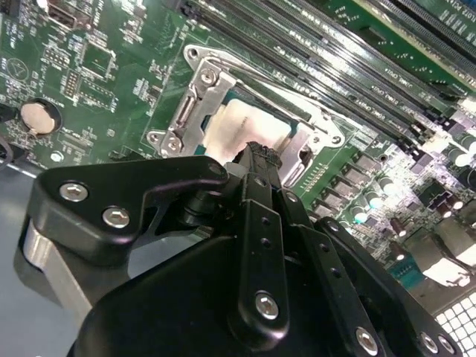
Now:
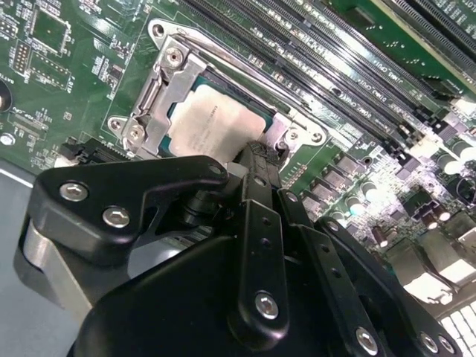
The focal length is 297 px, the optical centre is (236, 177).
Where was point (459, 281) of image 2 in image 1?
[474, 264]
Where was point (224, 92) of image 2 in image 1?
[252, 104]
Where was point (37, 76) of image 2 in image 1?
[85, 100]
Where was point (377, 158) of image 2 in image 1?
[392, 155]
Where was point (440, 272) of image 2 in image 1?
[457, 257]
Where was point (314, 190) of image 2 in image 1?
[336, 187]
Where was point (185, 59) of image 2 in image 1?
[217, 77]
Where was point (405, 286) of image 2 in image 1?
[425, 272]
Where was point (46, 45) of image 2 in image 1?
[93, 72]
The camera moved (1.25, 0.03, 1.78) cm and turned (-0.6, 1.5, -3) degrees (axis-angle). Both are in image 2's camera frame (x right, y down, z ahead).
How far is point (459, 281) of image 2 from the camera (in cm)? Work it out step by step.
Match in image 1: (474, 264)
Lens distortion: small
Without the rotation = (474, 264) rotated by (0.6, -1.5, 3) degrees = (456, 271)
Shift in y = 271 - 281 = -10 px
Pixels from centre = 271 - 177 = 94 px
Depth = (focal length * move down - pixels from centre * move ahead) / shift = (297 * 0.03 - 94 * 1.78) / (-10) = (8.91 - 167.32) / (-10) = -158.41 / (-10) = 15.8 cm
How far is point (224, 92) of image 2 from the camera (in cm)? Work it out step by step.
Match in image 1: (252, 104)
Lens distortion: small
Without the rotation = (252, 104) rotated by (0.6, -1.5, 3) degrees = (248, 102)
Shift in x = 248 - 224 = 24 px
Pixels from centre = 248 - 236 = 12 px
Depth = (focal length * move right - pixels from centre * move ahead) / shift = (297 * 1.25 - 12 * 1.78) / 24 = (371.25 - 21.36) / 24 = 349.89 / 24 = 14.6 cm
